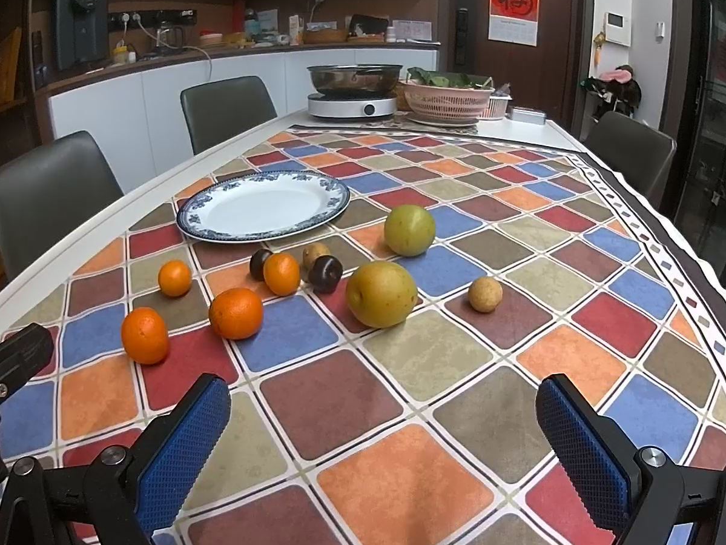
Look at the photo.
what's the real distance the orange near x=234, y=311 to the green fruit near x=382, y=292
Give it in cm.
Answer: 10.2
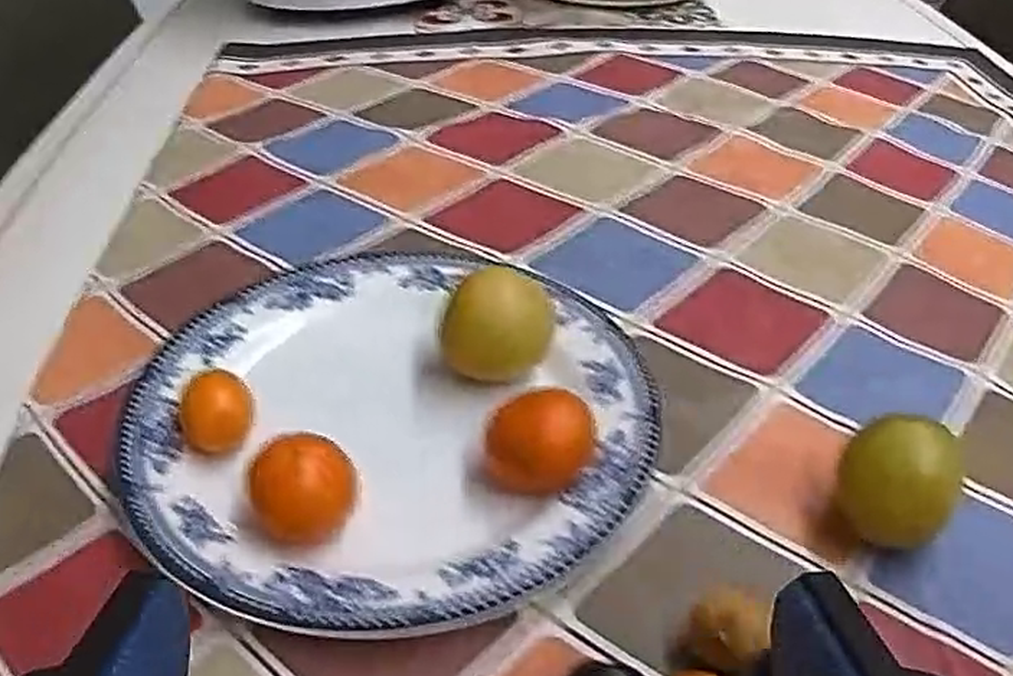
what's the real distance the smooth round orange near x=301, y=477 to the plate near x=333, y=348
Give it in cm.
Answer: 11.0
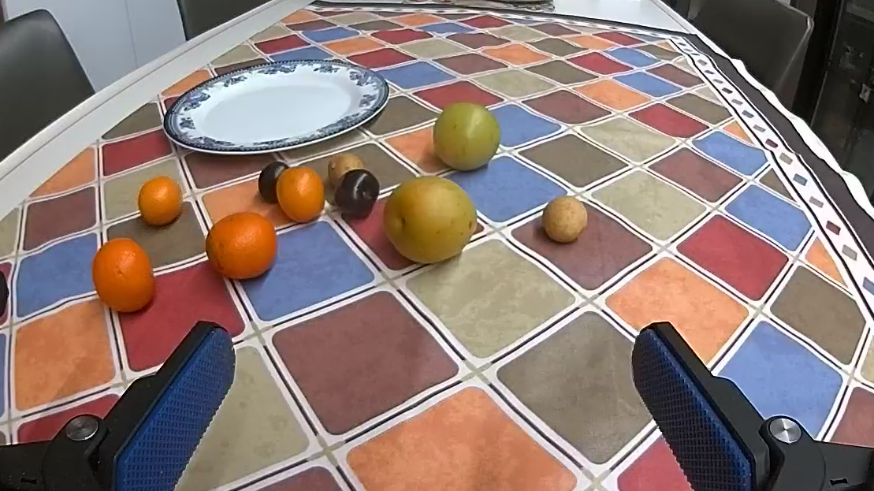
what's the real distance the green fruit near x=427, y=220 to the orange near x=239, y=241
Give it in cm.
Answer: 10.0
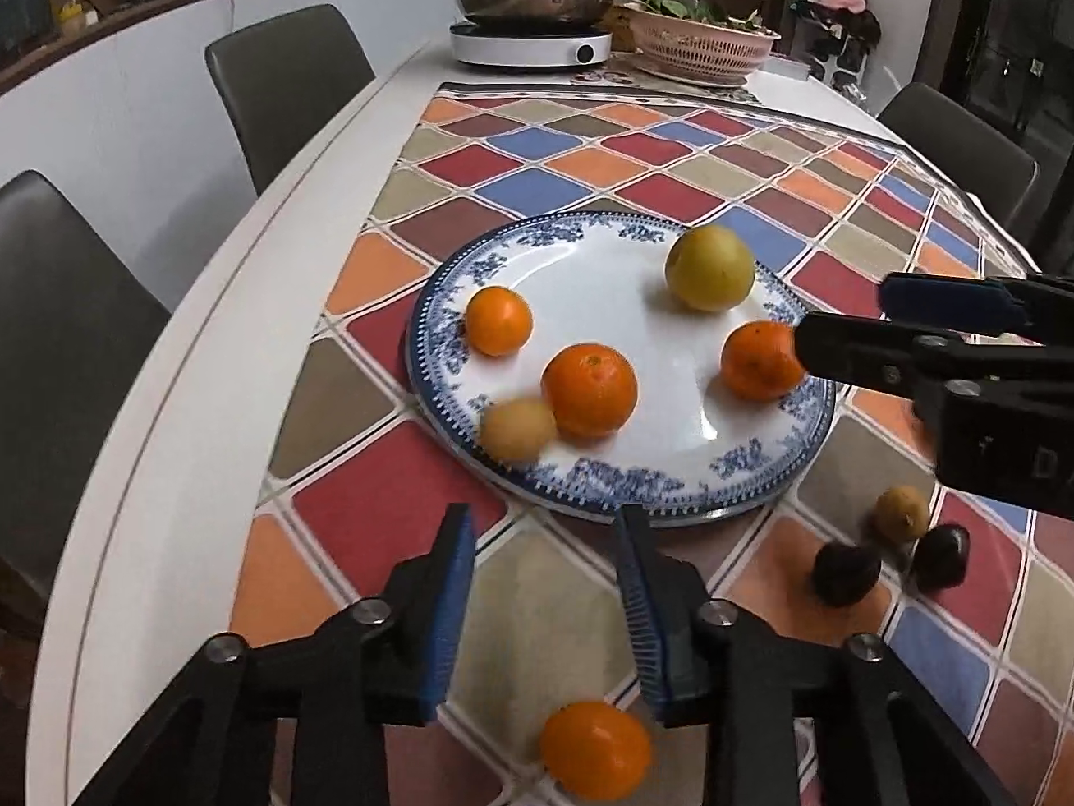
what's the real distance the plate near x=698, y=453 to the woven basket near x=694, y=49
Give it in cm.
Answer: 63.2
